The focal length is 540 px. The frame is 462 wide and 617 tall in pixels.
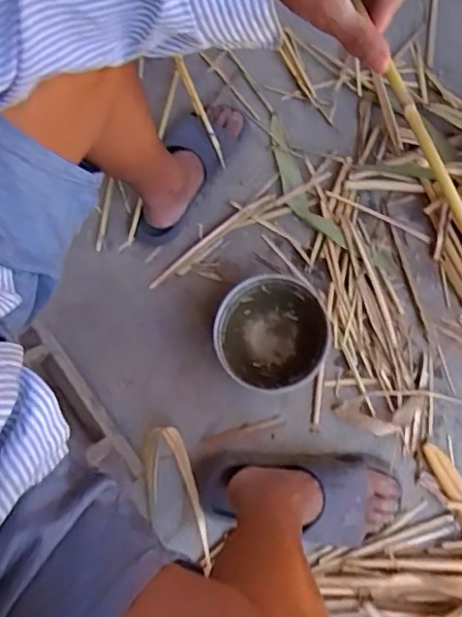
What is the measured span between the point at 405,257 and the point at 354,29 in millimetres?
540

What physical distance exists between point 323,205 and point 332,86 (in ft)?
0.73

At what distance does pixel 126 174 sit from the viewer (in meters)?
0.70

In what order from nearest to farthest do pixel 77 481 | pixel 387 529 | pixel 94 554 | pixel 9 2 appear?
1. pixel 9 2
2. pixel 94 554
3. pixel 77 481
4. pixel 387 529

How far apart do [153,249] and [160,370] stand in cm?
18.8

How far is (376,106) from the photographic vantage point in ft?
2.85

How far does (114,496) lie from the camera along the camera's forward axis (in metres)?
0.53

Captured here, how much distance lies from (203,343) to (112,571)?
441mm

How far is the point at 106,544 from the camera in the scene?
0.46 m

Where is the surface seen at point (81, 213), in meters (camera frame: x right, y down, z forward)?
(-0.160, -0.105, 0.601)

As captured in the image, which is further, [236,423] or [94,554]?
[236,423]

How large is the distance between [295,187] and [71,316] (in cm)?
41.2

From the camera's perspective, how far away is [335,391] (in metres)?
0.83

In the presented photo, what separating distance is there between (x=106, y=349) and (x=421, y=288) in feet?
1.64

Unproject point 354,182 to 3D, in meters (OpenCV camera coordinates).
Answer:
(0.197, -0.201, 0.836)

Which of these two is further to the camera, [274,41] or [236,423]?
[236,423]

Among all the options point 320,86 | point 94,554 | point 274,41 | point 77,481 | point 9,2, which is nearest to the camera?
point 9,2

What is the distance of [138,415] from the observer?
33.92 inches

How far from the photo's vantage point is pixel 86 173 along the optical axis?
56.7 centimetres

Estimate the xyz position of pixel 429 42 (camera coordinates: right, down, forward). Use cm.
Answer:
(35.8, -48.0, 89.2)

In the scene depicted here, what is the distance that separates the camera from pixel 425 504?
0.80m

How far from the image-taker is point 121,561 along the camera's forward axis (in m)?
0.44
